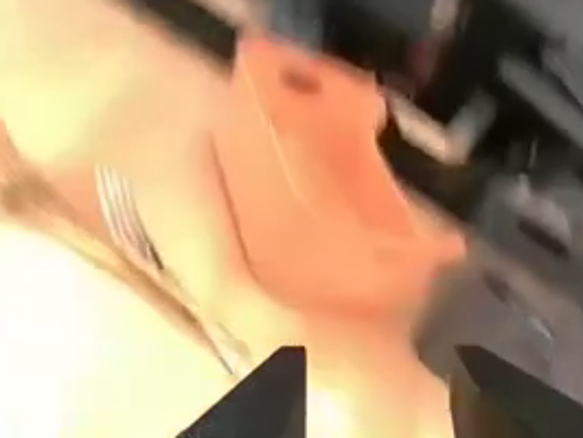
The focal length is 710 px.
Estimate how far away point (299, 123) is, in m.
0.600
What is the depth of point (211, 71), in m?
0.647
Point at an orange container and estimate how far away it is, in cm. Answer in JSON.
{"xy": [340, 246], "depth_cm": 44.2}
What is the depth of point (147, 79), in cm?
58.0
